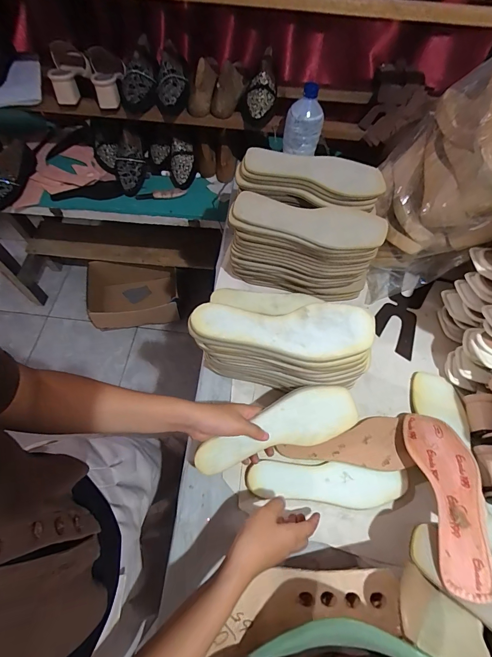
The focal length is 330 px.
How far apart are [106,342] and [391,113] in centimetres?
124.5

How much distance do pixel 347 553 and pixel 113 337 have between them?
1.19m

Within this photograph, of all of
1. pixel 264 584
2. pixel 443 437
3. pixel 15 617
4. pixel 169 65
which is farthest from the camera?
pixel 169 65

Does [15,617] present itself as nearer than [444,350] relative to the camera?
Yes

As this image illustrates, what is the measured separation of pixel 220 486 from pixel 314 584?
0.558 ft

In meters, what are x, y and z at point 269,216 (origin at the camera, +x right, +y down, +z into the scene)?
(0.038, -0.179, 0.524)

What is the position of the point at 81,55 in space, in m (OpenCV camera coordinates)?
(-0.425, -0.703, 0.850)

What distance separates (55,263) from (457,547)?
164.9cm

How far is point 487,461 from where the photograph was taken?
19.58 inches

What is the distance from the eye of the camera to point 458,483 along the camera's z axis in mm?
436

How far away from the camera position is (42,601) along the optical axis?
9.37 inches

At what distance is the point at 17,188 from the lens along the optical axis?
2.988 feet

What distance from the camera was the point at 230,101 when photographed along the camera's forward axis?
0.79 m

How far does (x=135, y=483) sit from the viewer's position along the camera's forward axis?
0.55 metres

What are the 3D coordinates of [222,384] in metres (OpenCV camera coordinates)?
(-0.041, 0.098, 0.578)

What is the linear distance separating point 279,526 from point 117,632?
24.4cm

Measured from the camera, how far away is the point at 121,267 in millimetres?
1406

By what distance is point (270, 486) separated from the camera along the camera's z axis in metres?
0.48

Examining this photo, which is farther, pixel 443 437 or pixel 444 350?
pixel 444 350

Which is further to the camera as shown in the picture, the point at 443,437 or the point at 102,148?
the point at 102,148

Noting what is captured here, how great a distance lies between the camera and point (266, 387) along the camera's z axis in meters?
0.57

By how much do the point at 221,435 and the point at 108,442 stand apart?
0.848ft

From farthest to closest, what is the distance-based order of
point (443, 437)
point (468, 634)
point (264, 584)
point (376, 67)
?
point (376, 67) → point (443, 437) → point (264, 584) → point (468, 634)
